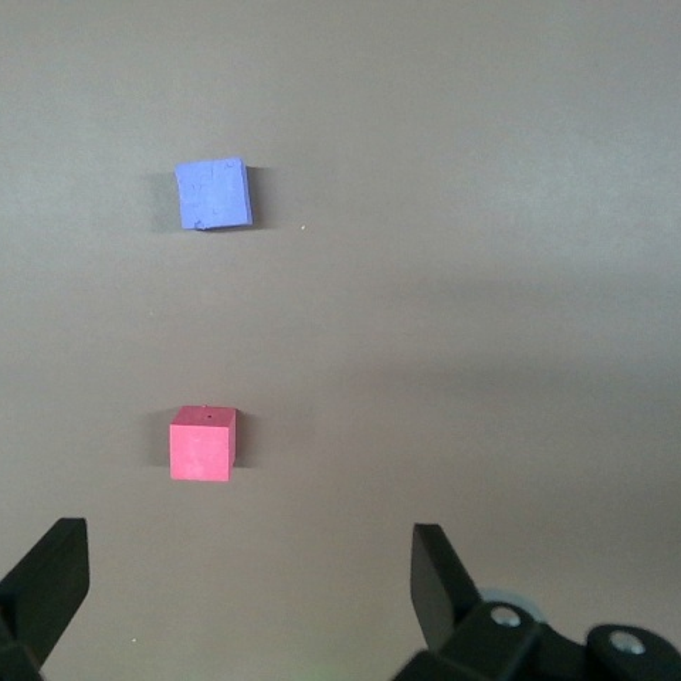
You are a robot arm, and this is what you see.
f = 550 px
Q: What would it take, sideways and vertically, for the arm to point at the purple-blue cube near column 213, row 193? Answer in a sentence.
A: Adjust 5.6 cm to the left and 17.2 cm up.
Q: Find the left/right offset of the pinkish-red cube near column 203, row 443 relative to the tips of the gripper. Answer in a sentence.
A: It's 7.2 cm to the left.
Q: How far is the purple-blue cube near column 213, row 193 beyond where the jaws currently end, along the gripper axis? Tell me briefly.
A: 35.5 cm ahead.
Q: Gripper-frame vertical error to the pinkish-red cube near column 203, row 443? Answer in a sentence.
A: The gripper's vertical error to the pinkish-red cube near column 203, row 443, expressed in its own frame, is 6.9 cm down.
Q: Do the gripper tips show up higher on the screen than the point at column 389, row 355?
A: No.
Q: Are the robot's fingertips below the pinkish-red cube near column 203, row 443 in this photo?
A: Yes.
